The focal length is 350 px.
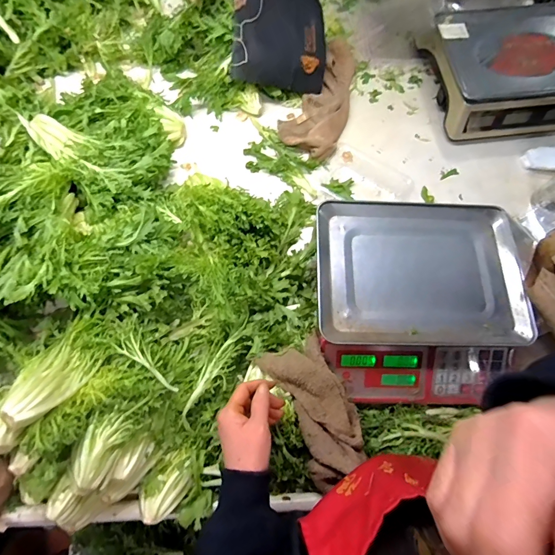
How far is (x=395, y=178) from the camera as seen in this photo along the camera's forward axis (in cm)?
72.2

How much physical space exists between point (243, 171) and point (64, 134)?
33.2 cm

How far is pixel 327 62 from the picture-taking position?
0.791 meters

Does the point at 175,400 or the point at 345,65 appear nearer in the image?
the point at 175,400

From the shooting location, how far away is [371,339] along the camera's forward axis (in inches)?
20.26

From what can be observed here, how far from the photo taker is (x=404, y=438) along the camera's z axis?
0.555m

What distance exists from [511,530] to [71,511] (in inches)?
20.54

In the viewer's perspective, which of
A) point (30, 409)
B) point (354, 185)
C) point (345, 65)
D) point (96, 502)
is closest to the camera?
point (30, 409)

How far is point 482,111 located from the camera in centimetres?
70.4

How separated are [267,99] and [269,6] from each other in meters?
0.170

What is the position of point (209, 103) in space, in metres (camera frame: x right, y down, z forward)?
(-0.152, -0.390, 0.786)

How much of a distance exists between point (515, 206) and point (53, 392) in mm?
878

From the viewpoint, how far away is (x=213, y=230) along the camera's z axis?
1.934 feet

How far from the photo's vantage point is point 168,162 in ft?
2.248

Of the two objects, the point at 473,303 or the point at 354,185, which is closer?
the point at 473,303

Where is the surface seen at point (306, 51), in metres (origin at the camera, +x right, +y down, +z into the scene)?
(0.061, -0.480, 0.745)

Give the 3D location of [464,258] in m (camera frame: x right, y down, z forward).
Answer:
(0.303, -0.031, 0.569)

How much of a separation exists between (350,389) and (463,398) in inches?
7.34

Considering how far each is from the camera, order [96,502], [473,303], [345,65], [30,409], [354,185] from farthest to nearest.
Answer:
[345,65] > [354,185] > [473,303] > [96,502] > [30,409]

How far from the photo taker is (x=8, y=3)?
706 mm

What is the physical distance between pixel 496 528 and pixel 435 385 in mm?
473

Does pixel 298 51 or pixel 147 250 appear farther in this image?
pixel 298 51

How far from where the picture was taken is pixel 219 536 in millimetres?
365
